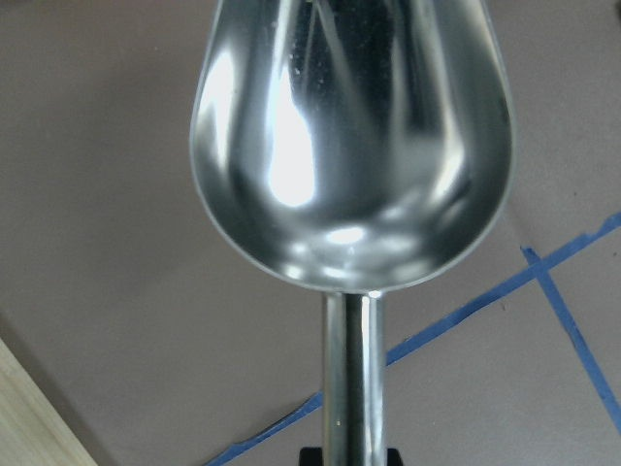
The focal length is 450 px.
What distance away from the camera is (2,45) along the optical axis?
299mm

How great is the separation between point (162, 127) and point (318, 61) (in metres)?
0.192

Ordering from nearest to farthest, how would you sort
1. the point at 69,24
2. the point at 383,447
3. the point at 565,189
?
the point at 383,447 < the point at 69,24 < the point at 565,189

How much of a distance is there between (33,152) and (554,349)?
398 mm

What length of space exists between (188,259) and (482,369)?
0.751 ft

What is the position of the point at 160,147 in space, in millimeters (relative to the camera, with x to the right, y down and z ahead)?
(-104, -58, 309)

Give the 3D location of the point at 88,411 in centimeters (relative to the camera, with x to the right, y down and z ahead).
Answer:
(-15.4, 12.4, 30.9)

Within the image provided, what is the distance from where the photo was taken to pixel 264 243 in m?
0.140

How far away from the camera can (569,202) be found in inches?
13.20

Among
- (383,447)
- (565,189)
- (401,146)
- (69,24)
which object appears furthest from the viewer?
(565,189)

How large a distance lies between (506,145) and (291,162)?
74 mm

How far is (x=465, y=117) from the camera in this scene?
150 mm

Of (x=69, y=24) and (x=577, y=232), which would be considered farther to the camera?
(x=577, y=232)

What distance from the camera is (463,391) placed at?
332 mm

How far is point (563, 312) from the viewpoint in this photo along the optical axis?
337 mm

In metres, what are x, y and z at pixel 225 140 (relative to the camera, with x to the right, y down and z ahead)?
(-0.027, -0.029, 0.141)

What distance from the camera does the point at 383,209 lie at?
0.461 feet

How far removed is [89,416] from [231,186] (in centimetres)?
25.5

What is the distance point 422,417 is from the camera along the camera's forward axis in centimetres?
33.0

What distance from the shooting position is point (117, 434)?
0.311 metres

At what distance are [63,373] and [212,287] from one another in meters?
0.117

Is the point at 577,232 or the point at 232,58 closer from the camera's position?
the point at 232,58
